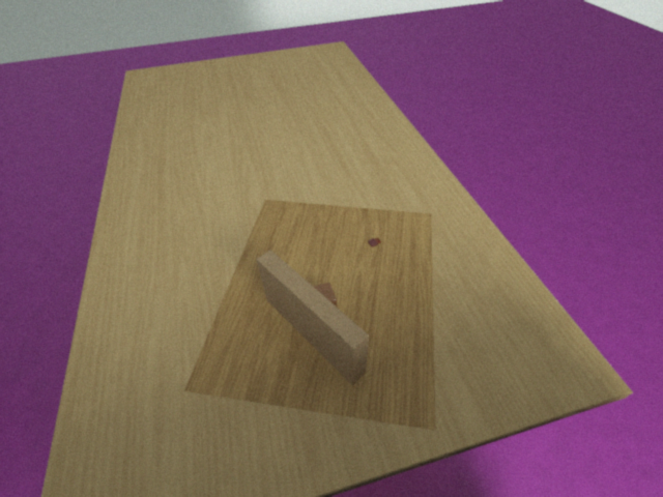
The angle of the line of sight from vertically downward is 42 deg.
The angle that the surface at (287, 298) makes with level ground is 90 deg.
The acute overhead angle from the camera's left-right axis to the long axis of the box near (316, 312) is 47 deg.
